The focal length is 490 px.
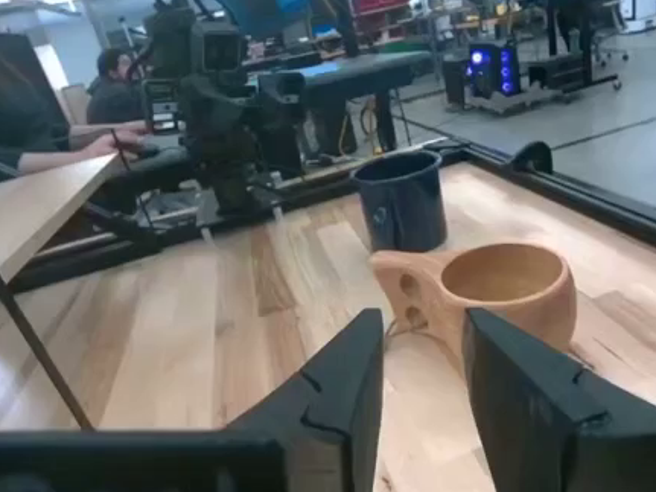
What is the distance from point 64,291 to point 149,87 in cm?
31.8

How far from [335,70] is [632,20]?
564.1 centimetres

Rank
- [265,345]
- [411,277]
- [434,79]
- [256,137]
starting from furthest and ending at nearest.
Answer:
1. [434,79]
2. [256,137]
3. [265,345]
4. [411,277]

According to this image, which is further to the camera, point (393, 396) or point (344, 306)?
point (344, 306)

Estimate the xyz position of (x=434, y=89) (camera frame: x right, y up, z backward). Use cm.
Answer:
(127.3, 186.7, -575.1)

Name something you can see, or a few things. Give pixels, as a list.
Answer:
- wooden cup (501, 294)

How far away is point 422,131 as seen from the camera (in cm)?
475.2

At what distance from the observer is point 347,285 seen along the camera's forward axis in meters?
0.51

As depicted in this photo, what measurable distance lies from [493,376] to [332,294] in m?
0.41

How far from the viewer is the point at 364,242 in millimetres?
590

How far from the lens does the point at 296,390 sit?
6.9cm

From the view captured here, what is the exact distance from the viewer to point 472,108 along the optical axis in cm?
505.8

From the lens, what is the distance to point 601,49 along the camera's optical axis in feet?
15.58

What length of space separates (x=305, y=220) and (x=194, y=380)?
33.7cm

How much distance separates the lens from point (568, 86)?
4561 millimetres

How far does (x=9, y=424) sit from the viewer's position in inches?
16.91

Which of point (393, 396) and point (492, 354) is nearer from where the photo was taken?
point (492, 354)

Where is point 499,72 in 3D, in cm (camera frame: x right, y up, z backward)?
(168.7, 170.2, -466.6)
